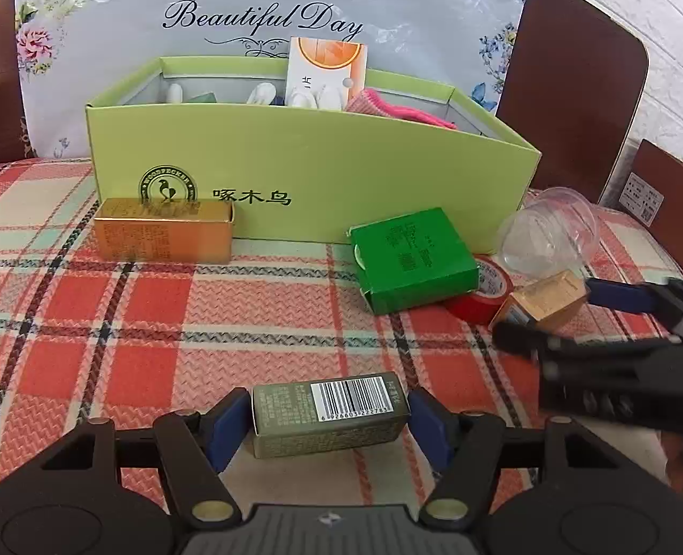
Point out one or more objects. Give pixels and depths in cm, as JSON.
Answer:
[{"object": "gold box", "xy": [164, 228], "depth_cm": 20.1}, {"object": "red tape roll", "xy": [481, 292], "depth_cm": 22.3}, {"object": "orange-white carton", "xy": [327, 71], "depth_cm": 29.9}, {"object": "barcode", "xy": [329, 413], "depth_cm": 13.3}, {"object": "light green storage box", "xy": [313, 172], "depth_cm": 22.0}, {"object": "pink cloth", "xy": [399, 108], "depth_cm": 20.4}]

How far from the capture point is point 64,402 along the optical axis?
0.14m

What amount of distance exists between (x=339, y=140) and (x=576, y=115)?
34.2cm

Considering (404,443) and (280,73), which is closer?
(404,443)

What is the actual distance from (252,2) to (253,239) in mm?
211

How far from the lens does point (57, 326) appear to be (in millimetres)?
167

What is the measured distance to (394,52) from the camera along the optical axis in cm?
31.8

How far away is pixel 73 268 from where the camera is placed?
0.647ft

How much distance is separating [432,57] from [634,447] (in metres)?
0.35

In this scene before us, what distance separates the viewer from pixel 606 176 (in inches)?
16.96

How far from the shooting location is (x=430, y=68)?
0.33 m

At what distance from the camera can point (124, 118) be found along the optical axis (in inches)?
7.00

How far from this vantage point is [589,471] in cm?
6.2

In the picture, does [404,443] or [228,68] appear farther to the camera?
[228,68]

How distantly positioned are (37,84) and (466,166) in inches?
15.12

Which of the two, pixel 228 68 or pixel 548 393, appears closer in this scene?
pixel 548 393

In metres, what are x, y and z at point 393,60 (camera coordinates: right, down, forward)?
(0.049, -0.199, 0.322)

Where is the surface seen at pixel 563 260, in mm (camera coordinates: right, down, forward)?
(153, -13, 244)
